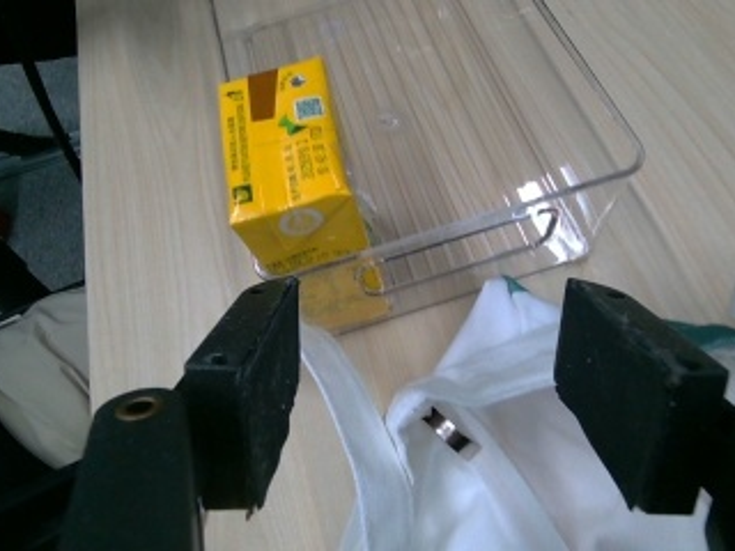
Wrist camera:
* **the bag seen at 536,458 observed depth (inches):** 7.8
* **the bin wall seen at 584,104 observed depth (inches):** 11.5
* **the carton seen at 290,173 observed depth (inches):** 6.4
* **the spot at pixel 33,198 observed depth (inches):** 46.9
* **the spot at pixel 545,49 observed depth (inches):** 12.4
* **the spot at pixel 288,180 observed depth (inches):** 6.3
